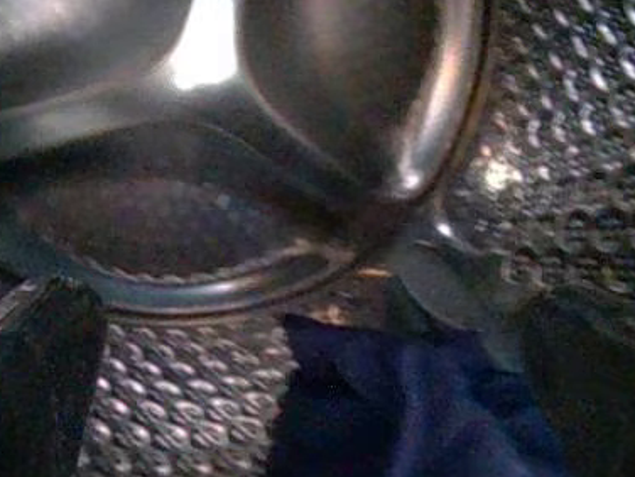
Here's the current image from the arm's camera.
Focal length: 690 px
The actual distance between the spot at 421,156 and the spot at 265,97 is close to 6.1 in.
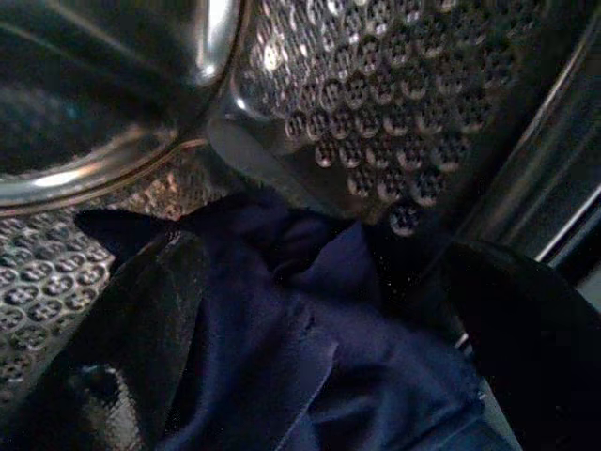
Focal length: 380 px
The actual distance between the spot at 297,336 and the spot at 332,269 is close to 2.6 in.
